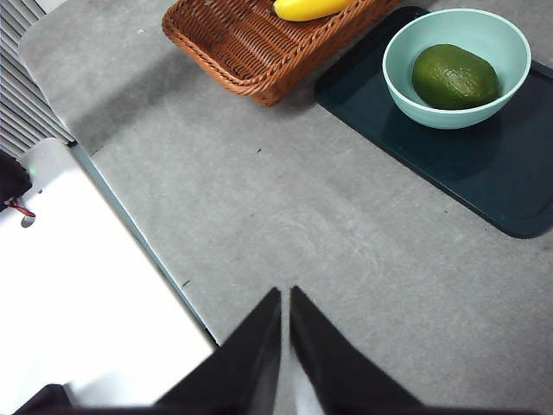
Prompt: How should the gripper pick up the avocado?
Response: Gently, with a light even squeeze.

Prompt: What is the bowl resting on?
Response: The bowl is sitting on the dark tray.

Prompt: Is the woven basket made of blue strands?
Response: No, they're brown.

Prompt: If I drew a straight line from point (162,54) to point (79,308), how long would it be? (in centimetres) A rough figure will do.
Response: 34 cm

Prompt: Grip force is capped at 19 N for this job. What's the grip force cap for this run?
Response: The grip force cap is 19 N.

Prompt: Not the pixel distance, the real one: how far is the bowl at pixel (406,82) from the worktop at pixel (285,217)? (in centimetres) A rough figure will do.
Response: 18 cm

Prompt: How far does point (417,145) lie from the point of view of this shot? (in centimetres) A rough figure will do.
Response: 38 cm

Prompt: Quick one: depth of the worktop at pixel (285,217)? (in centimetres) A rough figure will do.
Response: 38 cm

